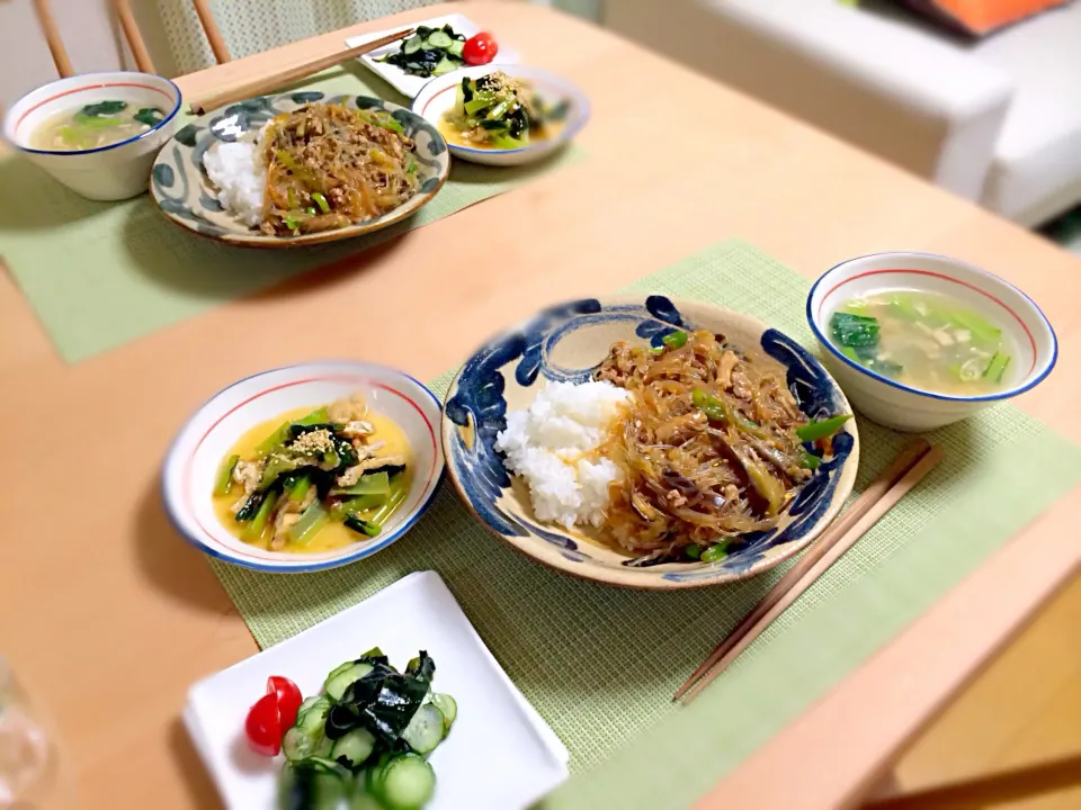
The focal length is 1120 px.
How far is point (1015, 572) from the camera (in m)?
0.585
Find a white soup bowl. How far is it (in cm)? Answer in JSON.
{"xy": [947, 284], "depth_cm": 68.5}
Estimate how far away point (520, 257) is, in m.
0.791
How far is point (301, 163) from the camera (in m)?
0.776
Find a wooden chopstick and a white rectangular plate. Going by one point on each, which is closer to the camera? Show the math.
Wooden chopstick: at (819, 558), depth ≈ 58.1 cm
White rectangular plate: at (418, 81), depth ≈ 97.0 cm
Compare the depths: 58.1 < 97.0
Answer: wooden chopstick
